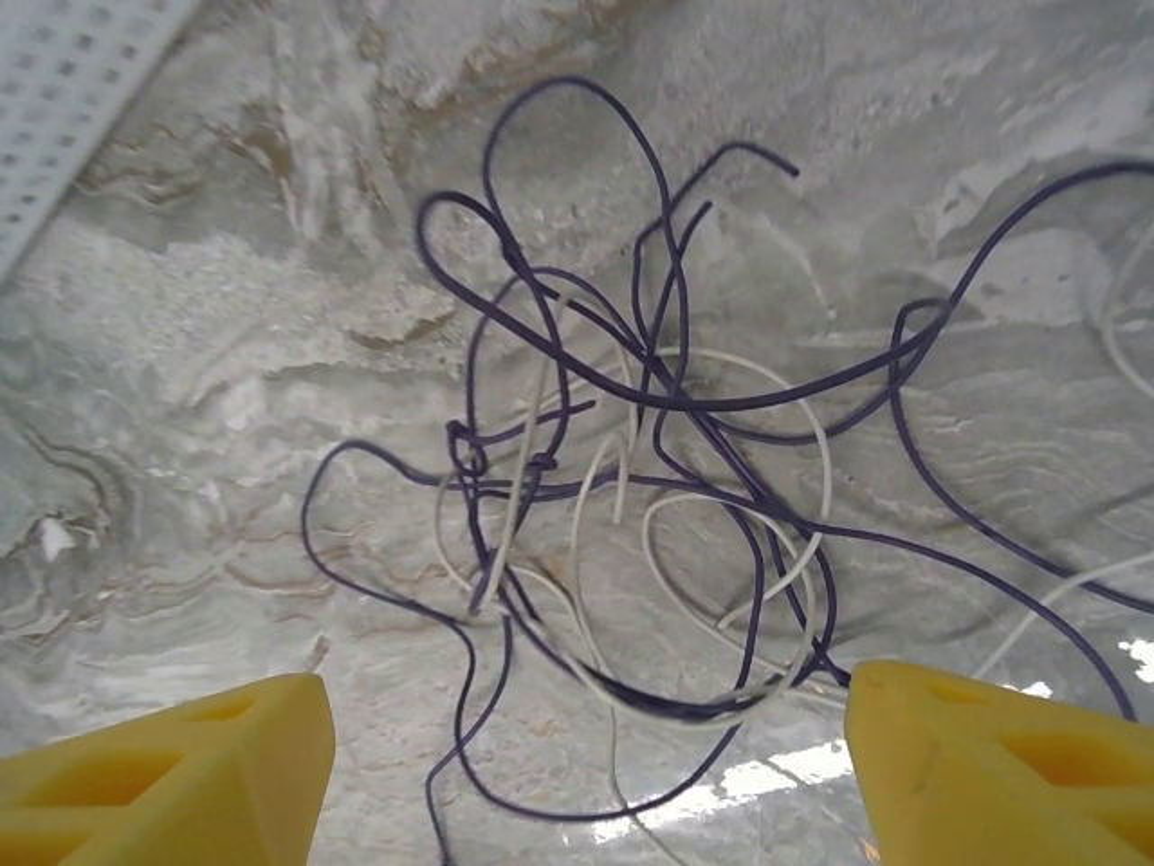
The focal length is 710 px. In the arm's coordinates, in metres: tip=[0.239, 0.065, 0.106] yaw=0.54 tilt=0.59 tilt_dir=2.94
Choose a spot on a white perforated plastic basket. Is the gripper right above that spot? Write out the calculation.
White perforated plastic basket: at (78, 58)
Spot straight below the gripper: (748, 554)
Offset right in the image ≈ -0.192 m
Offset up in the image ≈ 0.145 m
Image right, in the arm's axes = (cos(yaw), sin(yaw)) = (cos(0.54), sin(0.54)) = (0.858, 0.514)
Image up, in the arm's axes = (-sin(yaw), cos(yaw)) = (-0.514, 0.858)
Move = offset right × image right + offset up × image up = -0.192 × (0.858, 0.514) + 0.145 × (-0.514, 0.858) = (-0.239, 0.026) m
Target = tip + move = (0.239, 0.065) + (-0.239, 0.026) = (0.000, 0.091) m
Distance to move = √((-0.239)² + 0.026²) = 0.240 m
Lined up (within 0.02 m)? 0.240 ≥ 0.02, so no
